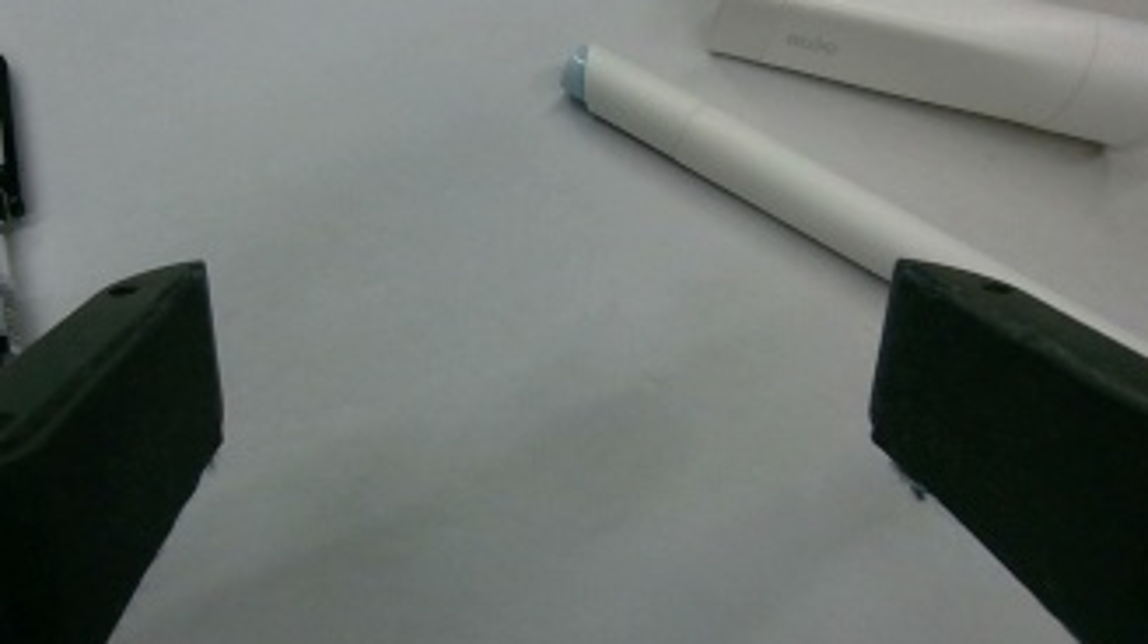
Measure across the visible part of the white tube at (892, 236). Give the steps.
Physical size ~ 1.3 cm
Endpoints: (874, 270), (906, 211)
Size in pixels = sqrt((906 - 874)**2 + (270 - 211)**2) = 67 px
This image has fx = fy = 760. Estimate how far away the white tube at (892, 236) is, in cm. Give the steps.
Distance = focal length * physical size / size in pixels = 760 * 1.3 / 67 = 14.7 cm
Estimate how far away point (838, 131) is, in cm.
16.6
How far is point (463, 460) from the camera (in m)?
0.126
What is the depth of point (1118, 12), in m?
0.191
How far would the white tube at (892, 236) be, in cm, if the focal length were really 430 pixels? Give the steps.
Distance = focal length * physical size / size in pixels = 430 * 1.3 / 67 = 8.3 cm
